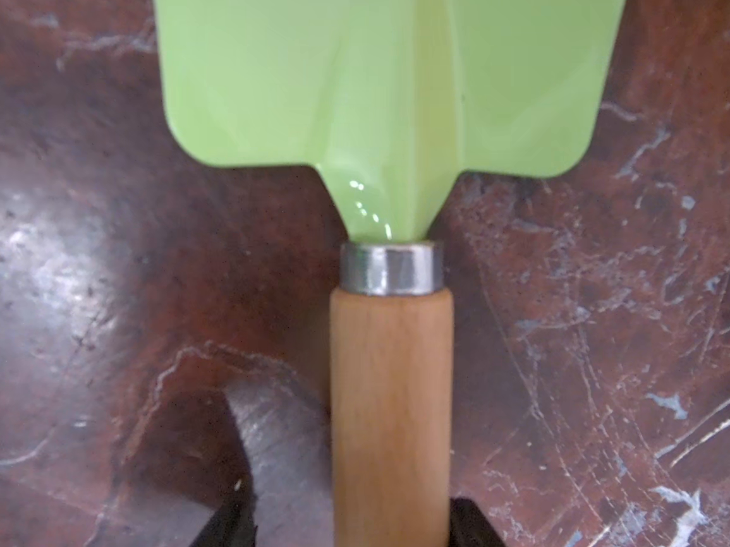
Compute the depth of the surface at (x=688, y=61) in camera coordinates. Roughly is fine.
9cm
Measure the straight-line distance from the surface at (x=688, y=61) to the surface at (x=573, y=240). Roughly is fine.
4cm
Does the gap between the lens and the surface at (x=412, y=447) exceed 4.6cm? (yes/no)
yes
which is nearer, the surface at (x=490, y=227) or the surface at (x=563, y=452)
the surface at (x=490, y=227)
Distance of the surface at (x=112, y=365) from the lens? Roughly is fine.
8cm
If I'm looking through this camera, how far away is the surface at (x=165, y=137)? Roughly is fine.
7cm
